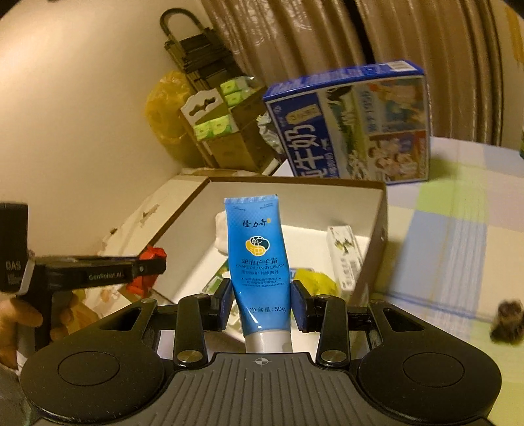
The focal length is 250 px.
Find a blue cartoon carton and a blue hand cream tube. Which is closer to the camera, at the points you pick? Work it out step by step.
Blue cartoon carton: pixel (353, 122), depth ≈ 36.6 cm
Blue hand cream tube: pixel (259, 268), depth ≈ 12.9 cm
Comparison: 12.9 < 36.6
Closer: blue hand cream tube
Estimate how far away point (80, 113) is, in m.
1.103
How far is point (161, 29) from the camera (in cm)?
125.9
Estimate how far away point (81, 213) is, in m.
1.291
